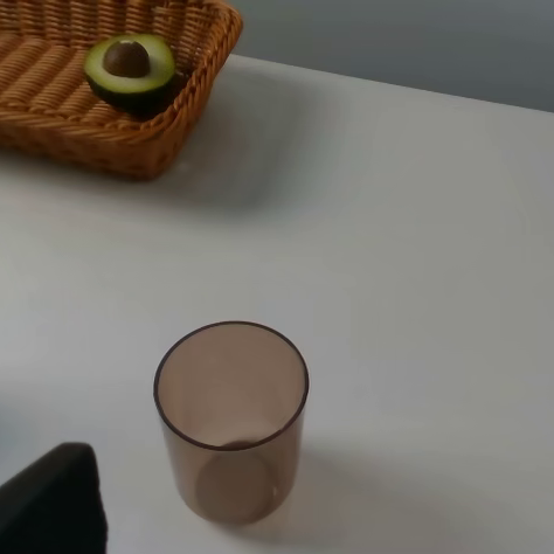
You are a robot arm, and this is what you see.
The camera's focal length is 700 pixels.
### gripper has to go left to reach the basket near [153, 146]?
yes

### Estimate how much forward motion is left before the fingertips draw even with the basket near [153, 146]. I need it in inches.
15.3 in

